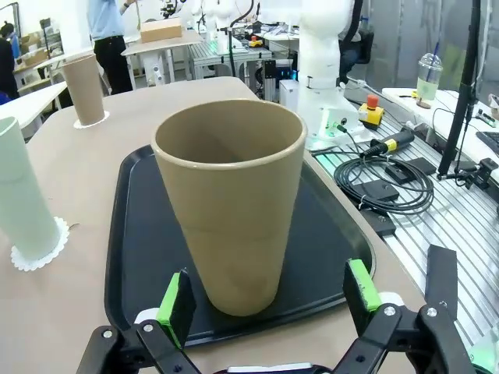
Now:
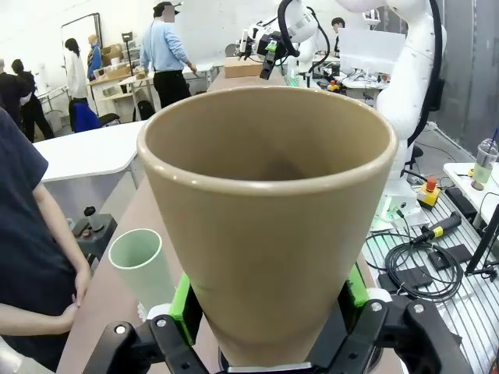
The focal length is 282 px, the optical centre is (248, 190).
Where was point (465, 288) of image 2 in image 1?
[439, 200]
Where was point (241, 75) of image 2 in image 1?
[159, 38]
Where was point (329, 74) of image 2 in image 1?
[250, 33]
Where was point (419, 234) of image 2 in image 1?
[369, 148]
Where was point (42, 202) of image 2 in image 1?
out of view
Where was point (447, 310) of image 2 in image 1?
[426, 224]
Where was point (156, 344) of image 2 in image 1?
on the gripper
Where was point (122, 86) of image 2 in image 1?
[39, 71]
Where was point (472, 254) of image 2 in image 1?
[436, 165]
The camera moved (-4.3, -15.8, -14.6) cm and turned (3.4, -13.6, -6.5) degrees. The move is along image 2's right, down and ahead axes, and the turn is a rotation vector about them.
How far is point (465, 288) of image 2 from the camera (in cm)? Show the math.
In image 1: (439, 200)
Lens distortion: too large to triangulate
Estimated depth ≈ 57.1 cm
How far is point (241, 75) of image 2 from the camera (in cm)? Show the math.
In image 1: (159, 38)
Lens distortion: too large to triangulate
Estimated depth ≈ 228.4 cm
